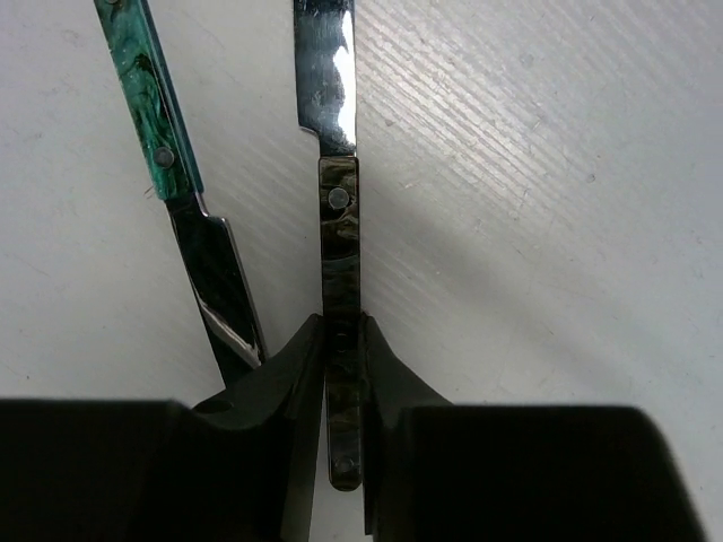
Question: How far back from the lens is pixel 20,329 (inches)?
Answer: About 6.0 in.

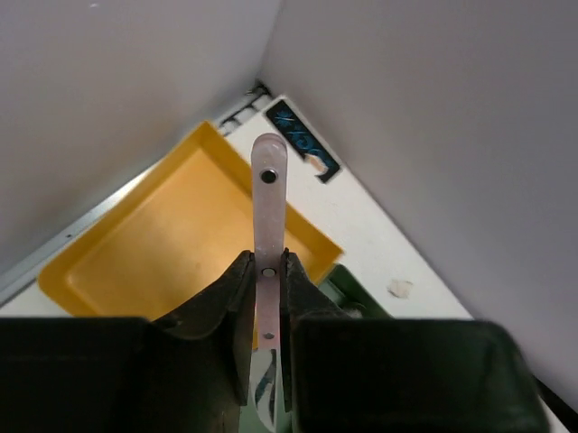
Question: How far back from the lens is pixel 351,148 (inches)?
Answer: About 15.8 in.

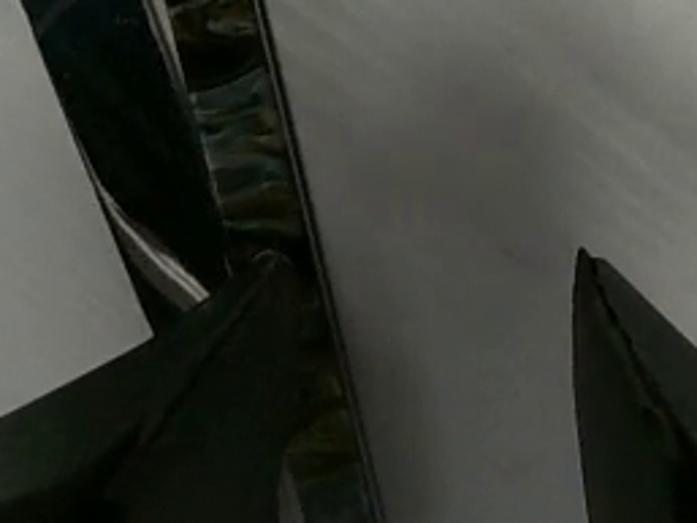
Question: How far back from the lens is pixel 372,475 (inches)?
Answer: About 6.8 in.

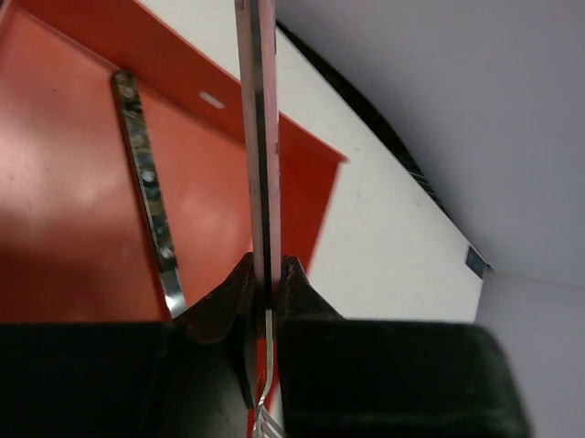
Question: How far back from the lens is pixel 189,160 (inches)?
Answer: About 9.2 in.

